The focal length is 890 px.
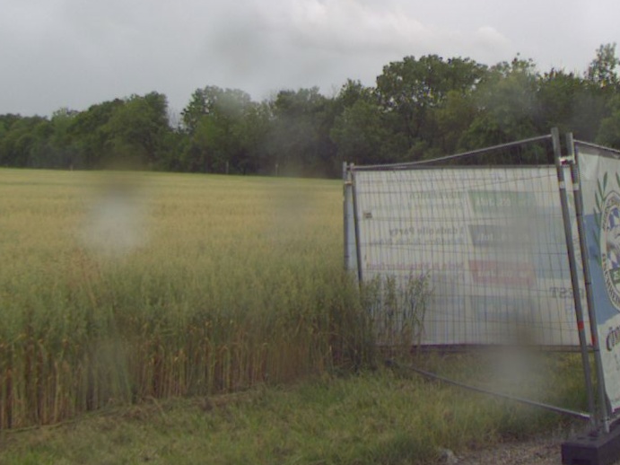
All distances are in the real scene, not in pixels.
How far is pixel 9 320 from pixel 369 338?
10.8ft

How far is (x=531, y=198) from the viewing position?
866cm

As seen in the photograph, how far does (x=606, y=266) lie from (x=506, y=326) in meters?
3.05

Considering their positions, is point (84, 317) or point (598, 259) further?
point (84, 317)

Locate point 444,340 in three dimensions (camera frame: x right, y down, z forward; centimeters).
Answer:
(136, 104, 896)

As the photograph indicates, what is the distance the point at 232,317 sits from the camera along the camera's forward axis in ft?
25.9

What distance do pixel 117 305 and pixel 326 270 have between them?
2048 mm

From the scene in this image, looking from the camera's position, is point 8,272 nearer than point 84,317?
No

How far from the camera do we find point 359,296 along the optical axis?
829 cm

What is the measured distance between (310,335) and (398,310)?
122 cm

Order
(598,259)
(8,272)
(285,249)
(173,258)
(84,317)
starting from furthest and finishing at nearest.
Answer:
(285,249), (173,258), (8,272), (84,317), (598,259)

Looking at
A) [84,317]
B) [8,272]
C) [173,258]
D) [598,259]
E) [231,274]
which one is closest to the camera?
[598,259]

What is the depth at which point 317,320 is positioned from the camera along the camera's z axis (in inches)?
325

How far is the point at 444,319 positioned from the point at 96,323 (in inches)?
141

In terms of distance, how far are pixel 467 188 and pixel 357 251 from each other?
4.13 ft

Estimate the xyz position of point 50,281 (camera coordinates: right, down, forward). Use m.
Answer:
(-2.06, 0.37, 7.19)

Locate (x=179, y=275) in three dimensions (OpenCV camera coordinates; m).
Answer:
(-1.15, 0.36, 7.93)

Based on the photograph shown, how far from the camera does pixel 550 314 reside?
8.81 m

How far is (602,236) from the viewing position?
19.3 ft

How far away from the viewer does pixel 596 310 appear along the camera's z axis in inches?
222

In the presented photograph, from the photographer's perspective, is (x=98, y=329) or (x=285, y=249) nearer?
(x=98, y=329)

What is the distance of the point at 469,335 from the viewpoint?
29.4 feet

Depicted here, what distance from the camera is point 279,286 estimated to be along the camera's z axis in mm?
7954
